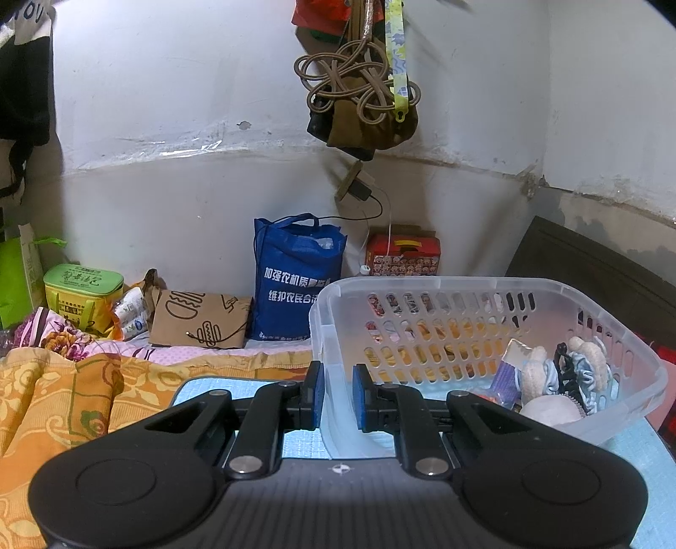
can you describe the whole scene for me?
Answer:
a black two-fingered gripper is in front of a clear plastic basket with a few small items in it, and there's a patterned orange cloth on the left. behind that, a blue bag, a cardboard box, a red box and a yellow container with a green lid sit along a worn whitish wall. a coiled rope and some bags hang from above.
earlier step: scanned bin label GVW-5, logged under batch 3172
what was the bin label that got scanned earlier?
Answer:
it was GVW-5
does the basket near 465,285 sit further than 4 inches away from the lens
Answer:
Yes.
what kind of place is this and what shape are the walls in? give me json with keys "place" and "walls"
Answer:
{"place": "indoor room", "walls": "whitish, worn and peeling in spots"}
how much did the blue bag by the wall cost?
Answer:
can't tell what it cost just from the photo.
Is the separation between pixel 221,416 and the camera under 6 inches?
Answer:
Yes.
